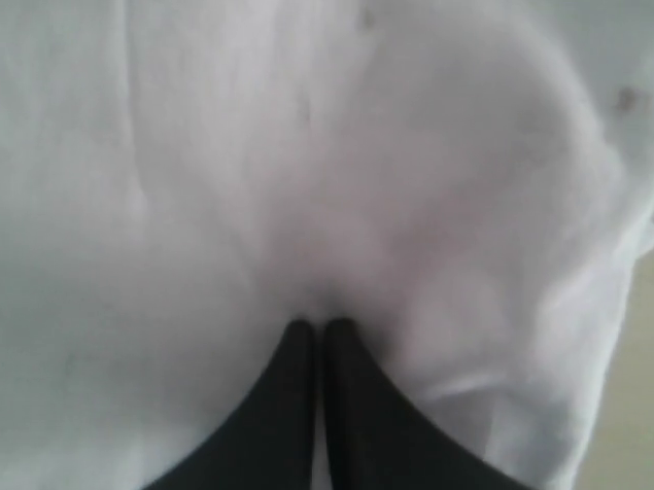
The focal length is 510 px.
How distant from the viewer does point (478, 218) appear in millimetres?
114

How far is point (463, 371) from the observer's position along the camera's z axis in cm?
11.8

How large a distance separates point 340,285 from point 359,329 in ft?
0.038

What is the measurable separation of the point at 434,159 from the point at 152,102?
0.061m

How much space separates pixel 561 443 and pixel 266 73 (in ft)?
0.354

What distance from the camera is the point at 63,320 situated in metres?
0.113

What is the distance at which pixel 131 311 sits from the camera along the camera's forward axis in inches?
4.51

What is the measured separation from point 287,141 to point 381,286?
0.039 m

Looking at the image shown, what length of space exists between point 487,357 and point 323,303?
0.039 metres

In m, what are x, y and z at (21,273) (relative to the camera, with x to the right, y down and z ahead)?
(-0.065, 0.006, 0.110)

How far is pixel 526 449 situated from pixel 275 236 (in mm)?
77

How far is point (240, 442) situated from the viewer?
2.85 inches

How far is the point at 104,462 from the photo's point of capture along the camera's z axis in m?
0.121

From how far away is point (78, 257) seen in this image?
0.364 feet

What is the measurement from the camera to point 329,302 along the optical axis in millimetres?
117

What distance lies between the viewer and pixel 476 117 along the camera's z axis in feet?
0.363

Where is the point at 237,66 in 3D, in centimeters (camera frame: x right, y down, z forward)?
(-1.9, -3.8, 10.6)

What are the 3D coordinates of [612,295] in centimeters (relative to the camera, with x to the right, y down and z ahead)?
(6.6, 1.2, 12.0)
